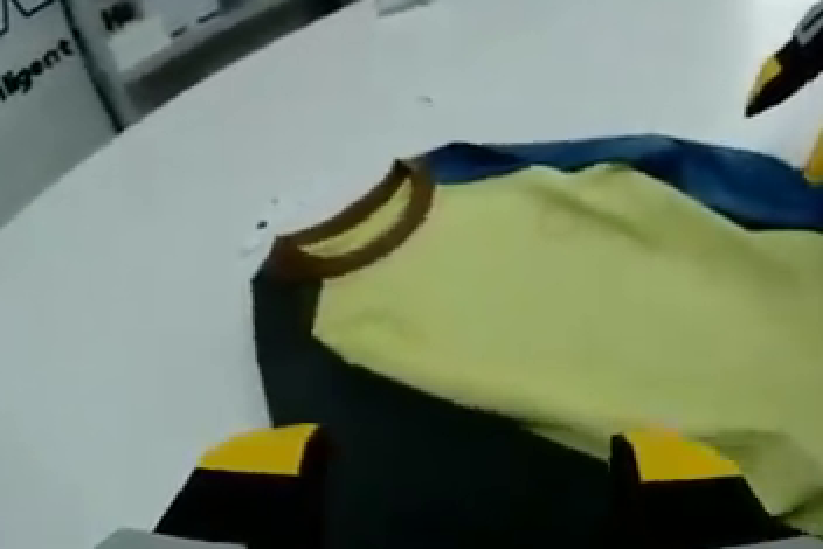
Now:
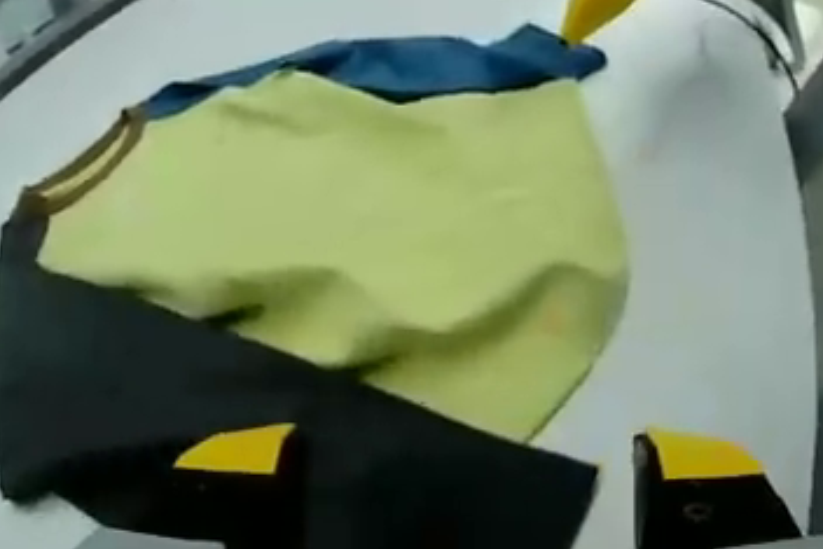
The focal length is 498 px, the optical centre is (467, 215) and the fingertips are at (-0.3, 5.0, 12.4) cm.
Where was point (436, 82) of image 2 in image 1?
[774, 212]
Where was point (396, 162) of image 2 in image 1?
[758, 301]
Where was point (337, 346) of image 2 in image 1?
[768, 498]
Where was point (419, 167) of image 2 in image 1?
[781, 310]
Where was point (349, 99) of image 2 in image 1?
[699, 216]
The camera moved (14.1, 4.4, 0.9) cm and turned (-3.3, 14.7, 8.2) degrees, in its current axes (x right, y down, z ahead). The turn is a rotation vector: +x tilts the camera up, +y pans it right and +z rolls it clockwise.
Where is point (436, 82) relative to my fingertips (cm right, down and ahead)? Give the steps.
Match in image 1: (774, 212)
Lens distortion: too large to triangulate
Estimated depth ≈ 31.7 cm
Right of the camera ≈ -2.1 cm
Down from the camera ≈ -8.7 cm
Offset = (right, down, depth) − fingertips = (-2.1, -8.7, 31.7) − (-0.3, 5.0, 12.4) = (-1.8, -13.7, 19.3) cm
Between the fingers? no
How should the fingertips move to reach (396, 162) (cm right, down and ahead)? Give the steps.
Match in image 1: (758, 301)
Lens distortion: too large to triangulate
Estimated depth ≈ 26.7 cm
Right of the camera = (x − centre x) × depth / focal length = (396 − 467) × 26.7 / 498 = -3.8 cm
Down from the camera = (y − centre y) × depth / focal length = (162 − 215) × 26.7 / 498 = -2.8 cm
Offset = (right, down, depth) − fingertips = (-3.8, -2.8, 26.7) − (-0.3, 5.0, 12.4) = (-3.5, -7.8, 14.3) cm
Between the fingers? no
